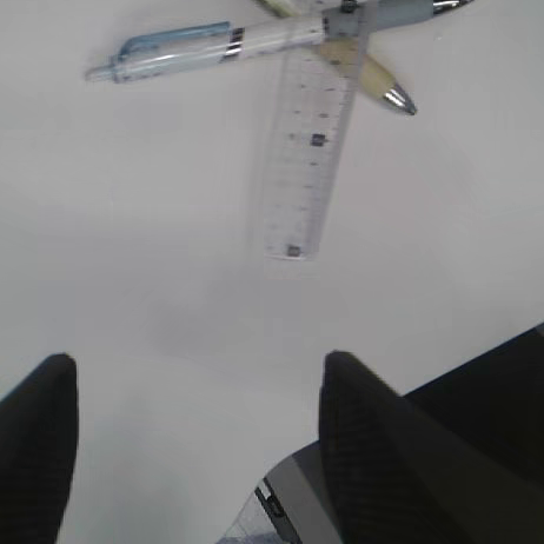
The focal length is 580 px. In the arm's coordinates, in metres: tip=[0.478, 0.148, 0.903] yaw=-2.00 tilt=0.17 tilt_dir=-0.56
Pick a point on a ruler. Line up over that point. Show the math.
Ruler: at (314, 93)
Where the gripper would land: (189, 253)
Error right in the picture ≈ 0.050 m
Error up in the picture ≈ 0.068 m
Picture right, in the arm's axes = (cos(yaw), sin(yaw)) = (cos(-2.00), sin(-2.00)) = (-0.416, -0.909)
Picture up, in the arm's axes = (-sin(yaw), cos(yaw)) = (0.909, -0.416)
Move = error right * picture right + error up * picture up = 0.050 * (-0.416, -0.909) + 0.068 * (0.909, -0.416) = (0.041, -0.074) m
Target = tip + move = (0.478, 0.148) + (0.041, -0.074) = (0.519, 0.074) m
Length of the move = sqrt(0.041^2 + (-0.074)^2) = 0.085 m
Lined up already (within 0.02 m)? 0.085 >= 0.02, so no
